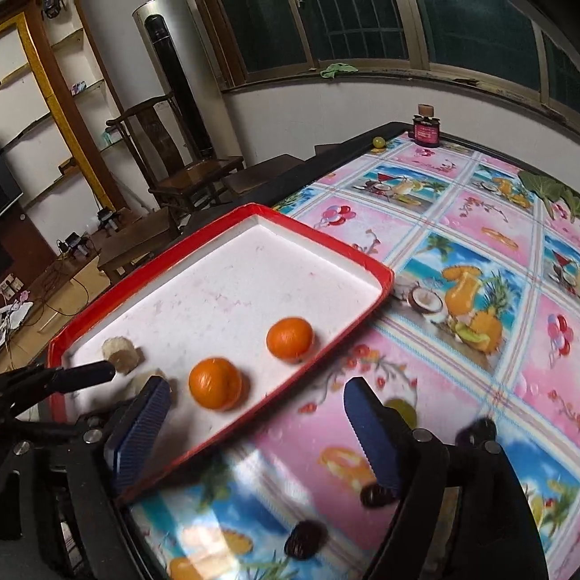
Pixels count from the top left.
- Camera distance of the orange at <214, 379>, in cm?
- 17.2 centimeters
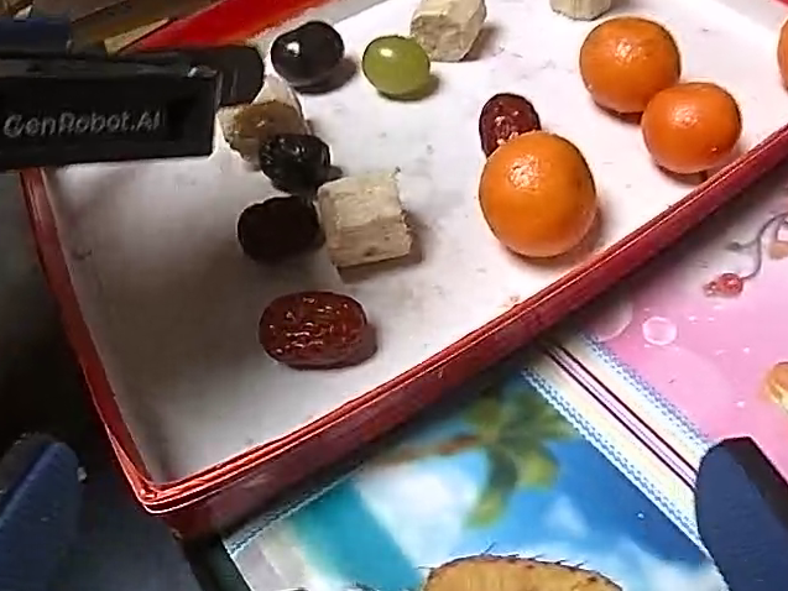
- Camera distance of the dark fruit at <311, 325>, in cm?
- 21.1 centimeters
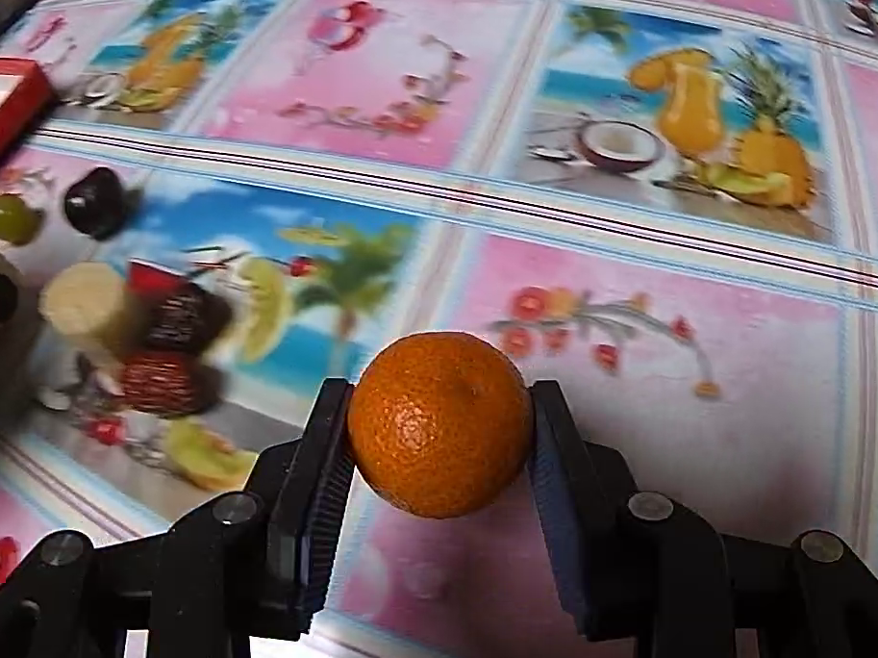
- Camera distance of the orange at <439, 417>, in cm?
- 9.5 centimeters
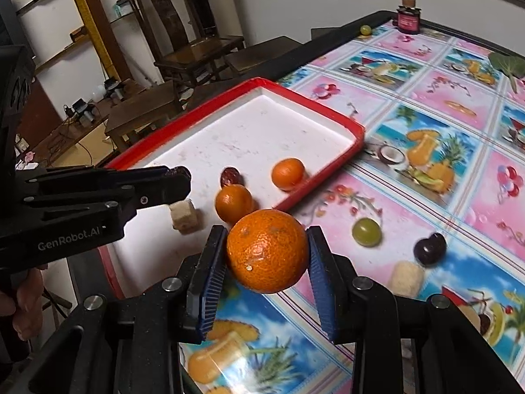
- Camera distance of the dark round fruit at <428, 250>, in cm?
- 17.9 centimeters
